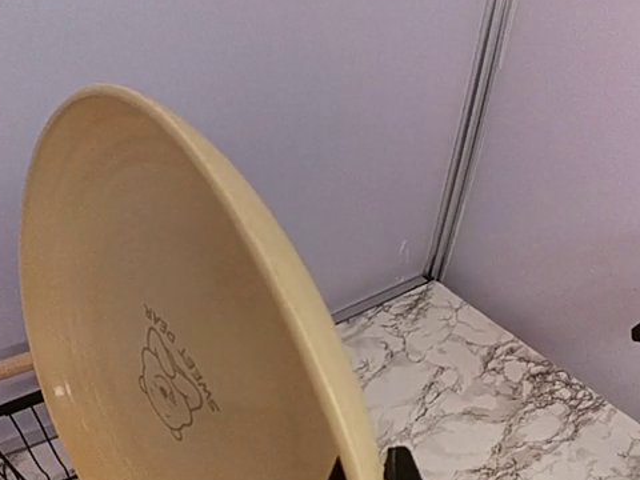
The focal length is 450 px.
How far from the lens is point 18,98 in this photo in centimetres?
35.5

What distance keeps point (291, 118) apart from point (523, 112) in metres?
0.411

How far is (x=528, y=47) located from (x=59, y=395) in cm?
77.3

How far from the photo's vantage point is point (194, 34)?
0.434 meters

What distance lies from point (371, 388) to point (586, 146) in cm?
51.0

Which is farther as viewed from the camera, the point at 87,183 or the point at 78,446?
the point at 78,446

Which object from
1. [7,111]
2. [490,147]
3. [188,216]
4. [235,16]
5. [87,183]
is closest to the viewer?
[188,216]

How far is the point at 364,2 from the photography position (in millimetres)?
535

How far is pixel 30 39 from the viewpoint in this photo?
0.336 meters

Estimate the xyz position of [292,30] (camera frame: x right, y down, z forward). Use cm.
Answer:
(-3.7, -24.9, 49.9)

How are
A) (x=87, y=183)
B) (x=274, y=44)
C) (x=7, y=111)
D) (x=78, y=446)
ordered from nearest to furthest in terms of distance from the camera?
(x=87, y=183) < (x=78, y=446) < (x=7, y=111) < (x=274, y=44)

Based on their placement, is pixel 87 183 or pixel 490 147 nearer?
pixel 87 183

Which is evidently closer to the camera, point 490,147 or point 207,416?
point 207,416

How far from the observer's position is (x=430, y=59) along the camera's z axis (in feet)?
2.144

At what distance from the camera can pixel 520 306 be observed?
79.4cm

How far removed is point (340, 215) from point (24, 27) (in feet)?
1.679

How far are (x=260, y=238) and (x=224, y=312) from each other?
0.184ft

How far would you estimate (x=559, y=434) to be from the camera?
1.889ft

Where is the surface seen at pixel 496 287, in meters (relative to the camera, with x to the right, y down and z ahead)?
(0.345, 0.094, 0.832)

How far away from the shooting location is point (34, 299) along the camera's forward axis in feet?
0.597

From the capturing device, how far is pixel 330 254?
728 mm

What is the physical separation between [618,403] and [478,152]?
539mm

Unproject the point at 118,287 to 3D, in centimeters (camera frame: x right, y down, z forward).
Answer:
(-7.9, 1.8, 16.3)
